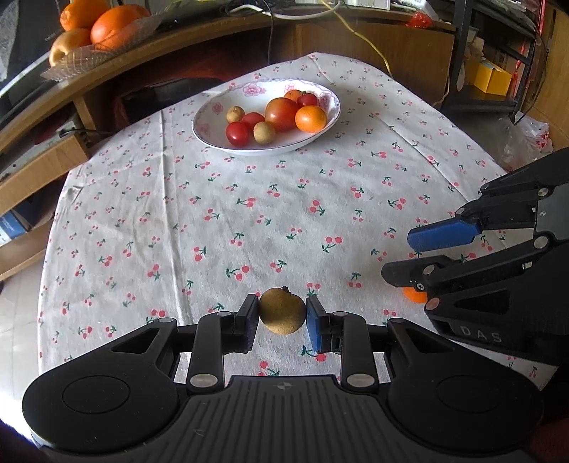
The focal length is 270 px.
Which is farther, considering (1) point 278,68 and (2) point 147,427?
(1) point 278,68

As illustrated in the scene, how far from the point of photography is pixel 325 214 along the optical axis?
0.239 metres

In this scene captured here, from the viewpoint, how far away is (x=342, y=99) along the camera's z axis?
1.163 ft

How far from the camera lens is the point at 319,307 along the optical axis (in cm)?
12.5

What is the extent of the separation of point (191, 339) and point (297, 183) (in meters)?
0.203

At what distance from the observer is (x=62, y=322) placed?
0.609ft

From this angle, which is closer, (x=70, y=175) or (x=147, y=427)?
(x=147, y=427)

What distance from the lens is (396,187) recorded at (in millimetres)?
250

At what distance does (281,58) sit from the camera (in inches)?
19.43

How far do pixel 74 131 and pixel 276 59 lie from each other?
17.69 inches

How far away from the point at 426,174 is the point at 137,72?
56.1cm

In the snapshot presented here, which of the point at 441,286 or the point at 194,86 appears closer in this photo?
the point at 441,286

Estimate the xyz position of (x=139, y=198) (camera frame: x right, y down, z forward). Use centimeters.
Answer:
(-16.7, -4.9, 27.3)

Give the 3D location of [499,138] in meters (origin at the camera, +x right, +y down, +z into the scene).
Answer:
(0.805, -0.381, 0.689)

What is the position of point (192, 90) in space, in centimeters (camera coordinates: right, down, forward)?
(-18.0, -29.5, 44.1)

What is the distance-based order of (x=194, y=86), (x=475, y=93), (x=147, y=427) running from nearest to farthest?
(x=147, y=427)
(x=194, y=86)
(x=475, y=93)

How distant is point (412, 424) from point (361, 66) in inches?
20.71

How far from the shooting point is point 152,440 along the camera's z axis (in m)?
0.038

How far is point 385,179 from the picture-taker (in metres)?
0.255

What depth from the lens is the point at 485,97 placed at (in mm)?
688

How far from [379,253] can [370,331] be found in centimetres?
13.1

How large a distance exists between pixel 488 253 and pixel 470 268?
150 millimetres

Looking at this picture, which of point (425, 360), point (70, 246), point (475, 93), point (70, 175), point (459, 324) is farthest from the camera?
point (475, 93)
